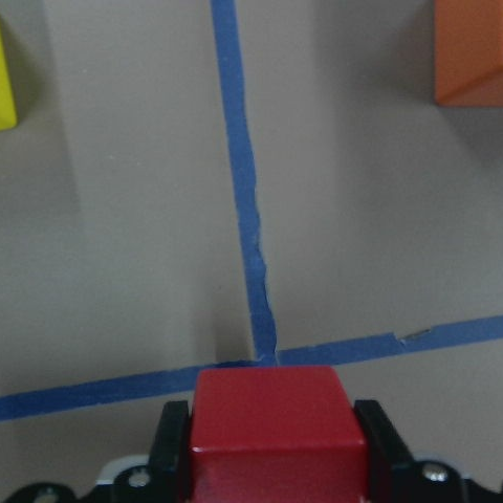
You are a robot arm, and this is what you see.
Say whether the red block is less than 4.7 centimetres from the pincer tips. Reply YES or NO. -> YES
